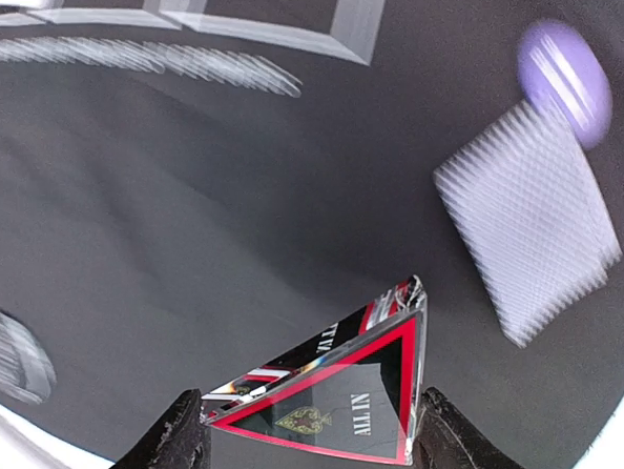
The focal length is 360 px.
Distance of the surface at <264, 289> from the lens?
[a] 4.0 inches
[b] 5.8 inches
b
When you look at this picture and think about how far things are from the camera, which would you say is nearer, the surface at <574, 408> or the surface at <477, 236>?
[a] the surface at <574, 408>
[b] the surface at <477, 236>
b
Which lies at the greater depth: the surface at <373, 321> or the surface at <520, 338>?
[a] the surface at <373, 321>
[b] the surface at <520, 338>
b
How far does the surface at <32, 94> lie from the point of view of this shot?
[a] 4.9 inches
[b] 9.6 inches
a
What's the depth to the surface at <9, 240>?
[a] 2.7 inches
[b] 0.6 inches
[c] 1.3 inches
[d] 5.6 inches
d
